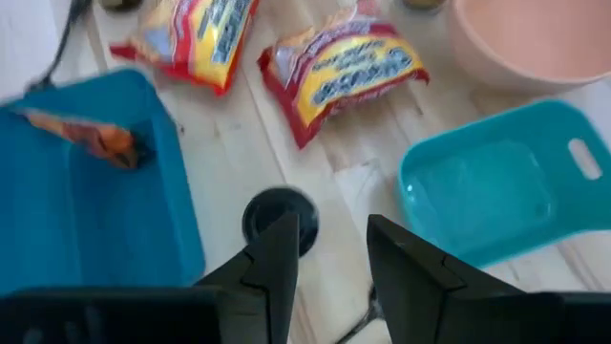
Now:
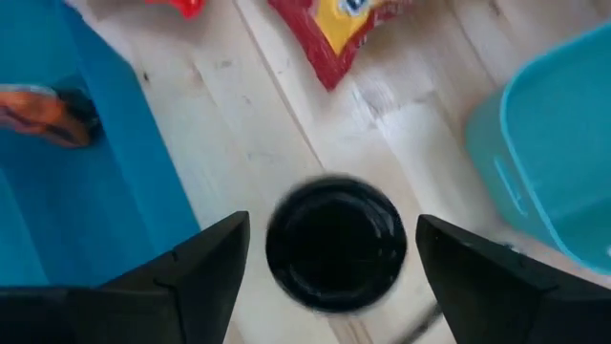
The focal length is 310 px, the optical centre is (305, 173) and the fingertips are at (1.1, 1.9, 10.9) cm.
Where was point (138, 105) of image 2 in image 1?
[175, 146]
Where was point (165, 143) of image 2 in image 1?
[187, 174]
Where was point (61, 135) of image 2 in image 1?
[122, 160]
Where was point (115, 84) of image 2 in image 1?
[165, 131]
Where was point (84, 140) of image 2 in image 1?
[134, 165]
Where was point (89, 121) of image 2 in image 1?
[139, 153]
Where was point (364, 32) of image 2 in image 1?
[324, 115]
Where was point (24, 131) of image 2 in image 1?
[102, 155]
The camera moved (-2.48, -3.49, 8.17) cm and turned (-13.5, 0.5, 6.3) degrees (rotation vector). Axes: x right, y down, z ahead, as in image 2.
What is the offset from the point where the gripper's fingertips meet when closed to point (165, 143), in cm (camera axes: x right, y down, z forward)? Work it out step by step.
In image 1: (187, 174)
Lens distortion: small
Without the rotation = (187, 174) rotated by (13.5, -0.5, -6.3) degrees = (178, 113)
Shift in y = 113 - 143 = -30 px
Pixels from centre = 113 - 173 = -60 px
Depth = (focal length · move down - pixels from centre · move ahead) / shift = (310 · (-3.49) - (-60) · 8.17) / (-30) = (-1081.9 - (-490.2)) / (-30) = -591.7 / (-30) = 19.7 cm
Right of the camera = (x - centre x) · depth / focal length = (165 - 305) · 19.7 / 310 = -8.9 cm
Down from the camera = (y - centre y) · depth / focal length = (143 - 173) · 19.7 / 310 = -1.9 cm
Offset = (right, down, depth) - fingertips = (-8.9, -1.9, 19.7) - (1.1, 1.9, 10.9) = (-10.0, -3.8, 8.8) cm
Is that point where the fingertips would close? no
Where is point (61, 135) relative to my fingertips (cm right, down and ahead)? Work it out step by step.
In image 1: (122, 160)
Lens distortion: small
Without the rotation = (122, 160) rotated by (13.5, -0.5, -6.3) degrees = (108, 106)
Shift in x = 108 - 61 = 47 px
Pixels from centre = 108 - 305 = -197 px
Depth = (focal length · move right - pixels from centre · move ahead) / shift = (310 · (-2.48) - (-197) · 8.17) / 47 = (-768.8 - (-1609.49)) / 47 = 840.69 / 47 = 17.9 cm
Right of the camera ≈ -14.3 cm
Down from the camera ≈ -2.2 cm
Offset = (right, down, depth) - fingertips = (-14.3, -2.2, 17.9) - (1.1, 1.9, 10.9) = (-15.4, -4.1, 7.0) cm
Is that point where the fingertips would close? no
